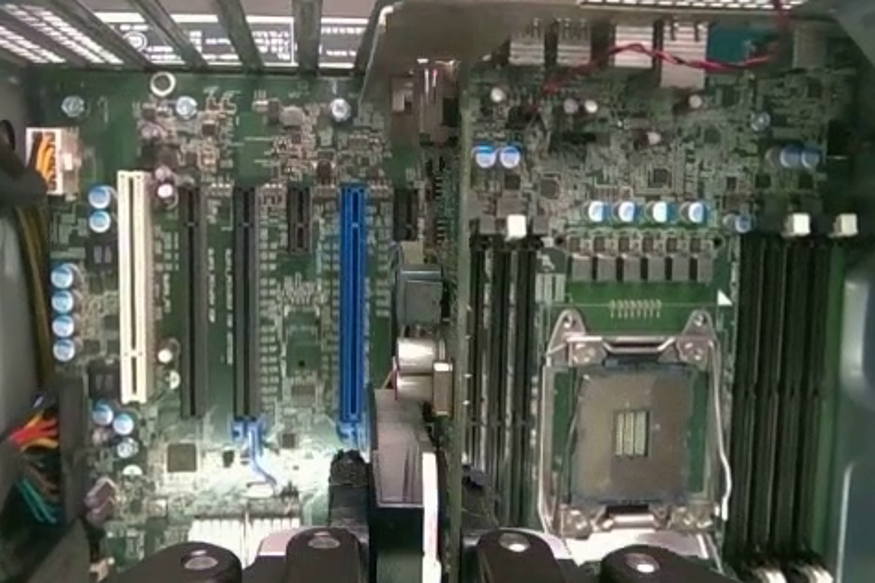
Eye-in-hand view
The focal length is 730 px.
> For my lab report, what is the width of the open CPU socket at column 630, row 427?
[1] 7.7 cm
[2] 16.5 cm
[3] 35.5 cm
1
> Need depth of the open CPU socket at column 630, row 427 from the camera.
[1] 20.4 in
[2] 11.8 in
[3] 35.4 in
2
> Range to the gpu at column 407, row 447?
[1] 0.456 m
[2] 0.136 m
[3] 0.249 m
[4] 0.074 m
2
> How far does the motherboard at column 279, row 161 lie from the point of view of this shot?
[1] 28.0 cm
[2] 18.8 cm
1
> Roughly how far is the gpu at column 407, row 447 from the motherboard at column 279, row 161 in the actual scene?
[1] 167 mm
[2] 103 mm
1
